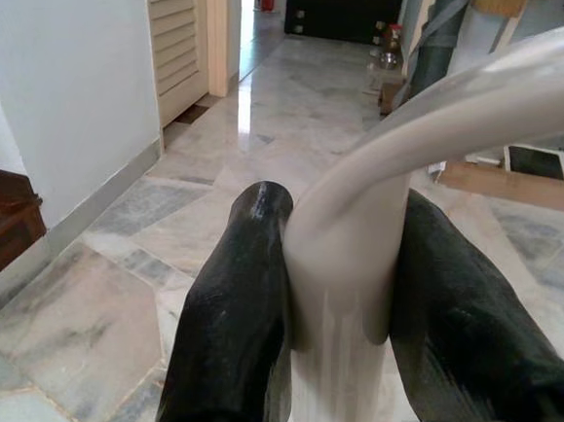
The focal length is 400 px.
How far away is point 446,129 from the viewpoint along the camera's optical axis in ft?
0.209

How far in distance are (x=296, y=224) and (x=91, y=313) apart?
96.1 centimetres

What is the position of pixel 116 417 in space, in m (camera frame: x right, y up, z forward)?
(-0.306, -0.383, 0.728)

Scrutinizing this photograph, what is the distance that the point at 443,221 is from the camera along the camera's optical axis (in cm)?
7.9

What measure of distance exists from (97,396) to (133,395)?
0.067m

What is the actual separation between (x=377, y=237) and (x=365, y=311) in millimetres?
17

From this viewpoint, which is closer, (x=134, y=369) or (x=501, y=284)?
(x=501, y=284)

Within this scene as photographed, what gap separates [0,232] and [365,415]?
3.138ft

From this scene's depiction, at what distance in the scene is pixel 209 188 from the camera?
1.332 m

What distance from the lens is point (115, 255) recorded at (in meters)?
1.041

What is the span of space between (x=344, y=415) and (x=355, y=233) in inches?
2.20

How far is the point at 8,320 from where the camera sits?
0.859 metres

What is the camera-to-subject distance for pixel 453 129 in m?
0.063

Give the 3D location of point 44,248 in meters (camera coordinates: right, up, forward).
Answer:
(-0.586, -0.092, 0.964)

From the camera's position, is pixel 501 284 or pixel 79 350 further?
pixel 79 350

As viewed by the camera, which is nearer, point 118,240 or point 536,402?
point 536,402

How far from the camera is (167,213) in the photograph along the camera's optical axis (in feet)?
3.944

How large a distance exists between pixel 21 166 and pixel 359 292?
3.248 ft

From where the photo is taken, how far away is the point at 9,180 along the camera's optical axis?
2.897 ft

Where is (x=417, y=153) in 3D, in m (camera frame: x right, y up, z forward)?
(0.023, 0.010, 0.064)

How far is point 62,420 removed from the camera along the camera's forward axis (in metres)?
0.716

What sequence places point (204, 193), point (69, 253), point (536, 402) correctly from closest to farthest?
point (536, 402)
point (69, 253)
point (204, 193)

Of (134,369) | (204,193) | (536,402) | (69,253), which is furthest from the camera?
(204,193)
